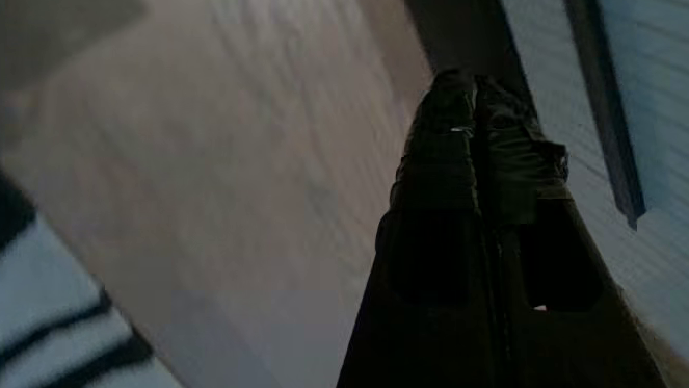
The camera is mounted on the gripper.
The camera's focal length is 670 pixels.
> camera to the surface at <306, 385> distance pls
Give it in m. Format: JSON
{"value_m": 0.820}
> dist the surface at <188, 81> to the surface at <117, 173>, in m? Format: JSON
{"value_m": 0.108}
> The surface at <252, 60>: more than 0.4 meters from the lens or not? Format: JSON
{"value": true}
> How long would a straight line from the surface at <252, 60> to the surface at <36, 67> be, in m? Format: JSON
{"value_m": 0.188}
> Between the surface at <259, 172> and the surface at <36, 67>, which is further from where the shot was taken? Format: JSON
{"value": "surface at <259, 172>"}
> Tell me how far into the scene the surface at <188, 81> sits, measured from the camera. Give it in m. Format: JSON
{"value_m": 0.658}
